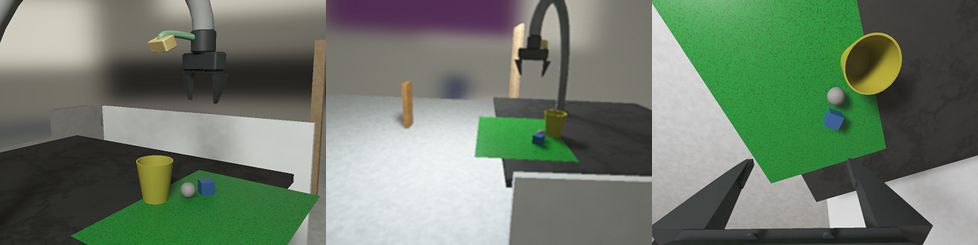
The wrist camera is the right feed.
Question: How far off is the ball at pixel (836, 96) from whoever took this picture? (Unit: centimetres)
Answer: Estimated at 32.7 centimetres.

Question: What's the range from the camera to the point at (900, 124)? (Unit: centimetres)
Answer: 40.5 centimetres, roughly.

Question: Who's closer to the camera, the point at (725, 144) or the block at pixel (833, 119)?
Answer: The block at pixel (833, 119) sits closer.

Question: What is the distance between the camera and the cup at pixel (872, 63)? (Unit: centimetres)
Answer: 32.4 centimetres.

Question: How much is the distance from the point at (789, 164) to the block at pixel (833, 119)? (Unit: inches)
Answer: I'd say 7.6 inches.

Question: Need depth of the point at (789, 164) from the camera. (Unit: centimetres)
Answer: The camera is 44.7 centimetres from the point at (789, 164).

